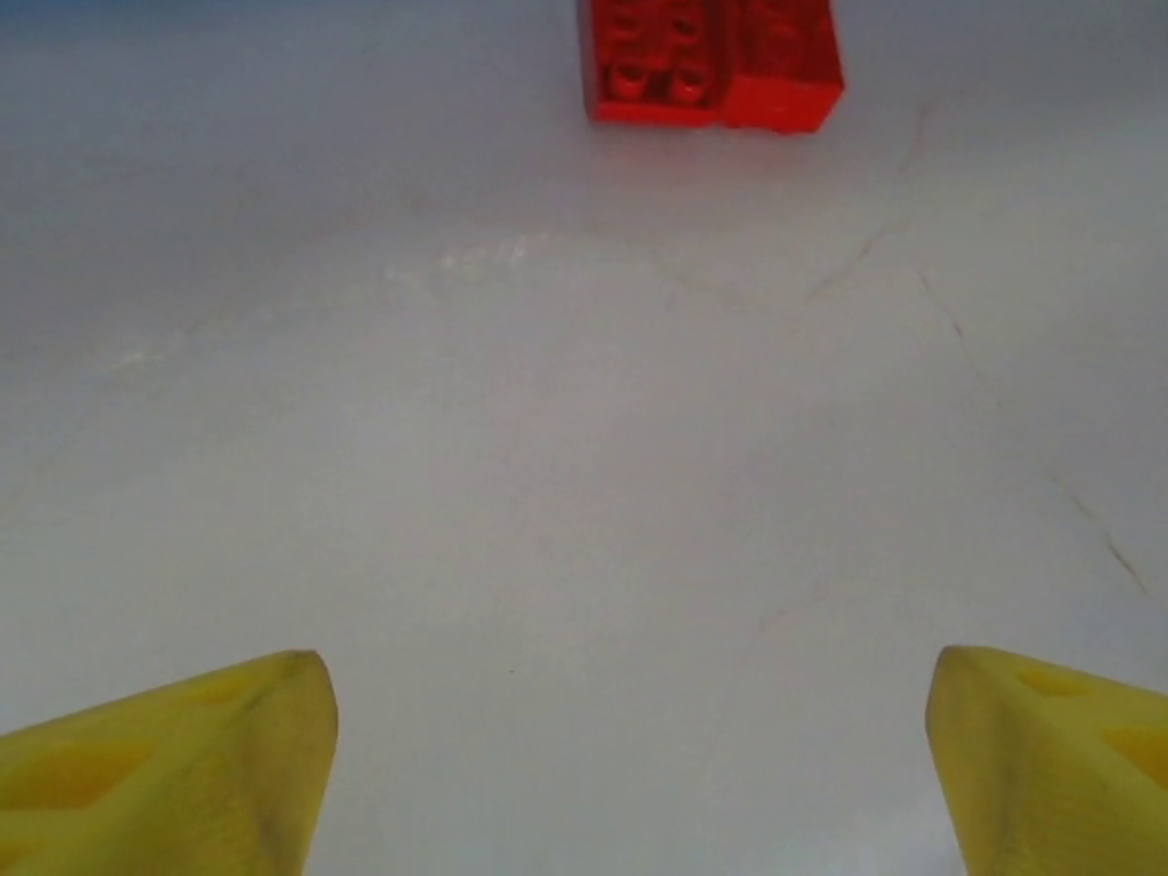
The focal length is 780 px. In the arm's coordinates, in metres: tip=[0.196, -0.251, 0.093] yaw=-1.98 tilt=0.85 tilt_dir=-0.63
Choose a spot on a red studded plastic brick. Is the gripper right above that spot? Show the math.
Red studded plastic brick: at (767, 4)
Spot straight below the gripper: (542, 697)
Error right in the picture ~ 0.057 m
Error up in the picture ~ 0.183 m
Picture right, in the arm's axes = (cos(yaw), sin(yaw)) = (cos(-1.98), sin(-1.98)) = (-0.398, -0.917)
Picture up, in the arm's axes = (-sin(yaw), cos(yaw)) = (0.917, -0.398)
Move = error right * picture right + error up * picture up = 0.057 * (-0.398, -0.917) + 0.183 * (0.917, -0.398) = (0.145, -0.125) m
Goal = tip + move = (0.196, -0.251) + (0.145, -0.125) = (0.341, -0.376) m
Length of the move = sqrt(0.145**2 + (-0.125)**2) = 0.191 m
Lined up (within 0.02 m)? 0.191 >= 0.02, so no
